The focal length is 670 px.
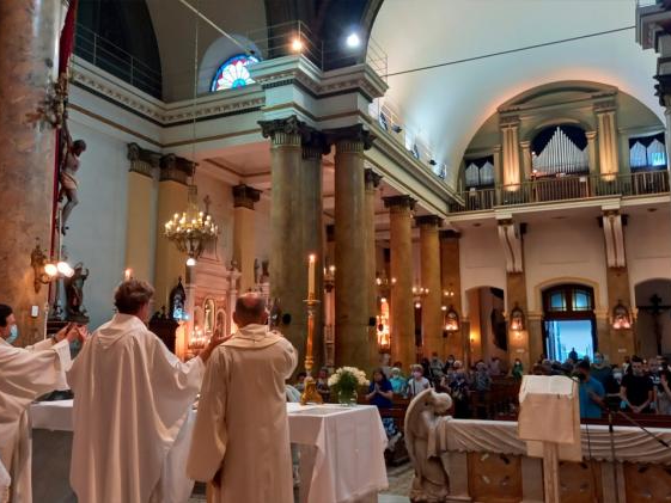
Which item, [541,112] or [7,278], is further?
[541,112]

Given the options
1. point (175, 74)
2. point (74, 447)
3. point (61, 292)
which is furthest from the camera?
point (175, 74)

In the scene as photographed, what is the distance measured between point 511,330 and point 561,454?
20.1 m

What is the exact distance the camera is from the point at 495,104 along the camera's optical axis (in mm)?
24529

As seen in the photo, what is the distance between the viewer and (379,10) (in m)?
15.3

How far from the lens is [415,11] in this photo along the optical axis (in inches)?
668

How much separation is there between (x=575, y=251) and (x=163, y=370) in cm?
2232

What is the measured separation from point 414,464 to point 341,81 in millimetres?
9778

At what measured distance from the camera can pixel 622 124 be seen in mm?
23292

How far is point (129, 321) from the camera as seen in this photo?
154 inches

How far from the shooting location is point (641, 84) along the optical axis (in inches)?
832

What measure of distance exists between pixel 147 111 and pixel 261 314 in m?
13.4

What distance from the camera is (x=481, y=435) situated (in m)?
6.31

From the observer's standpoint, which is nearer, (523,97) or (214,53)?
(214,53)

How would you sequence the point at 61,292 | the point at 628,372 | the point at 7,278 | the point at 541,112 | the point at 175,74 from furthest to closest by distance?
the point at 541,112 > the point at 175,74 > the point at 61,292 > the point at 628,372 > the point at 7,278

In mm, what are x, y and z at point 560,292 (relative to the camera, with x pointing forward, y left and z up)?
(24724, -8274, -1497)

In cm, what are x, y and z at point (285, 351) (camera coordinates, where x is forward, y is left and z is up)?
(365, 28, -55)

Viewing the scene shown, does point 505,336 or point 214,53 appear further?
point 505,336

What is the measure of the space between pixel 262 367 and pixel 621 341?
70.8ft

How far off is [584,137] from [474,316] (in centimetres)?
781

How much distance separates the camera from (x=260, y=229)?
793 inches

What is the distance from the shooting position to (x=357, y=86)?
563 inches

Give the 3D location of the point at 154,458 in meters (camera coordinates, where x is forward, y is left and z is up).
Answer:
(3.90, 1.06, -1.22)
